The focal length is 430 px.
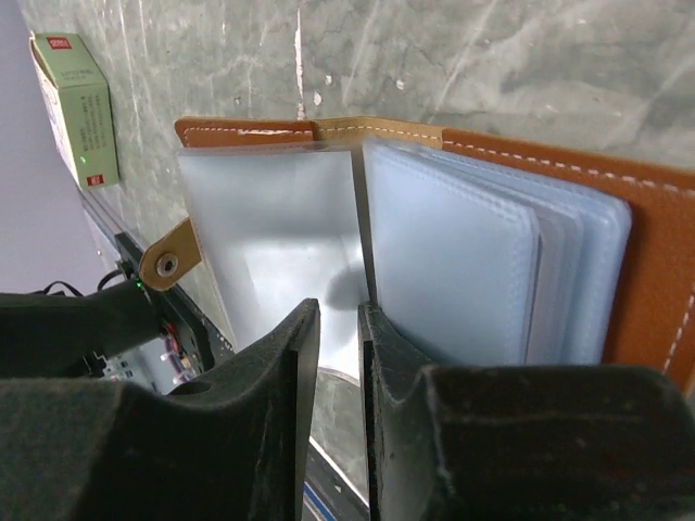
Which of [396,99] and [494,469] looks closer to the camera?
[494,469]

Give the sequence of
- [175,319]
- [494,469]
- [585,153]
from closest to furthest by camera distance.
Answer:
[494,469] → [585,153] → [175,319]

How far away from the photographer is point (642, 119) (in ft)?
0.236

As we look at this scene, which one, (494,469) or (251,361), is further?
(251,361)

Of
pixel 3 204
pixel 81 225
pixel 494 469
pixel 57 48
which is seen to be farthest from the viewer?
pixel 81 225

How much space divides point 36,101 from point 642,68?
2.077ft

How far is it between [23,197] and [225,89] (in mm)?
532

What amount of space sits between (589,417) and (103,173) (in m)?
0.417

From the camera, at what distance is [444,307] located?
0.104m

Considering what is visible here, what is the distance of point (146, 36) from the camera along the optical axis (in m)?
0.220

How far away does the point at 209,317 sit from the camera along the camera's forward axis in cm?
32.7

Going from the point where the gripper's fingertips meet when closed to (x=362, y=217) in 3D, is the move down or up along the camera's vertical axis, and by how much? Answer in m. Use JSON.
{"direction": "up", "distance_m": 0.029}

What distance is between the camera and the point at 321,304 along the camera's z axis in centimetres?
15.9

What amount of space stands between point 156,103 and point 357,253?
17.8cm

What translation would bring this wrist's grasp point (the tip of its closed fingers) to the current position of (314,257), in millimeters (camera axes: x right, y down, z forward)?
(-11, -17, 1)

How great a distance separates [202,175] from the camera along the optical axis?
13.7cm

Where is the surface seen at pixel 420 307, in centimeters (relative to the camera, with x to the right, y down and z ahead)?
(1.7, 1.3, 11.4)

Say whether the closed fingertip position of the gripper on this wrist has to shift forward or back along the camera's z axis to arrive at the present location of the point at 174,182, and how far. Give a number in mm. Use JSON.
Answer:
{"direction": "forward", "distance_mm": 122}

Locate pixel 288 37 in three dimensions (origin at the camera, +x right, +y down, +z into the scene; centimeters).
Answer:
(-2.1, -6.9, 13.4)

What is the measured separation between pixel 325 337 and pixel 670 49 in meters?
0.132

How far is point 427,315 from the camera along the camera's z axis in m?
0.112

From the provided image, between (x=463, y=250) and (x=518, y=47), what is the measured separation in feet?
0.137

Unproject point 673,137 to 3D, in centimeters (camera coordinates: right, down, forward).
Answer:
(5.2, -2.0, 6.9)

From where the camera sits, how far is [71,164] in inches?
14.00

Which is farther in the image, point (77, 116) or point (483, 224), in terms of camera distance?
point (77, 116)

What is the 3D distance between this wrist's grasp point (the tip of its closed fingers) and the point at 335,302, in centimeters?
0.8

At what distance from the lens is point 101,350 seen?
368 mm
